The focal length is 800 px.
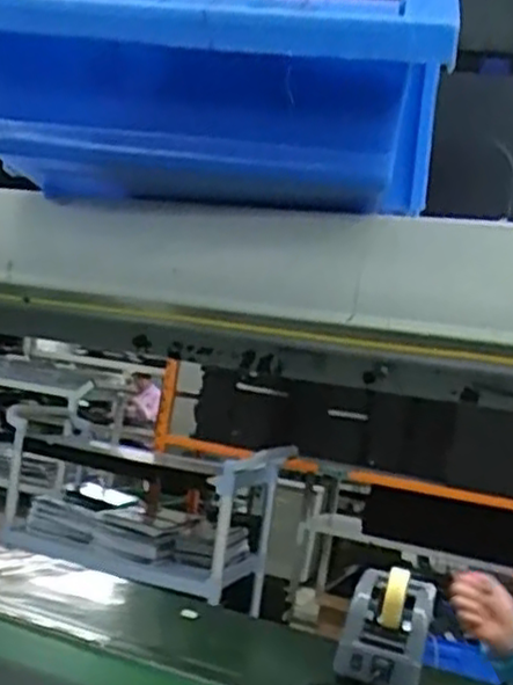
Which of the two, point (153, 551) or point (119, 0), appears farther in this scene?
point (153, 551)

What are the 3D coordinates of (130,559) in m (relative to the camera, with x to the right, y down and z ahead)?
(-0.419, 0.719, 2.623)

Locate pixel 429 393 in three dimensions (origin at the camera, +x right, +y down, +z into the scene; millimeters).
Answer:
(201, 60, 957)

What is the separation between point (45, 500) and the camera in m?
2.77

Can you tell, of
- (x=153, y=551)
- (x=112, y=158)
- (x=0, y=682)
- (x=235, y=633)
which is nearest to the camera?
(x=112, y=158)

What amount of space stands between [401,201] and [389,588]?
0.88m

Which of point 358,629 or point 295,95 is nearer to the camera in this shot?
point 295,95

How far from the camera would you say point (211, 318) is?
38.3cm

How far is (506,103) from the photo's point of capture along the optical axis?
24.79 inches

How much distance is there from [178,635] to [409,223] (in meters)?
1.40

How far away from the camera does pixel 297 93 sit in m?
0.30

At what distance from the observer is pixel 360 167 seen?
34.3 cm

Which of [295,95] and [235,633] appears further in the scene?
[235,633]

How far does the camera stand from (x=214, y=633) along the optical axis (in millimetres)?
1573

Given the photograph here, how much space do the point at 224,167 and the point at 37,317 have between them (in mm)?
802

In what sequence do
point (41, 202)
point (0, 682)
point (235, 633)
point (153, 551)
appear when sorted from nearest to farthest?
point (41, 202) → point (0, 682) → point (235, 633) → point (153, 551)

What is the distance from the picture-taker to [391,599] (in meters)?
1.15

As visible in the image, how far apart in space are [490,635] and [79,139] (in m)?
1.15

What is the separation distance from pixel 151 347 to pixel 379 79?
2.529 feet

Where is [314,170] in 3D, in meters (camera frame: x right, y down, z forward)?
(0.024, -0.073, 0.348)

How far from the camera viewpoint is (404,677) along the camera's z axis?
1.09m

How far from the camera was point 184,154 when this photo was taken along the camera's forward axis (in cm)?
34.0

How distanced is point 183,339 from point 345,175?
677mm
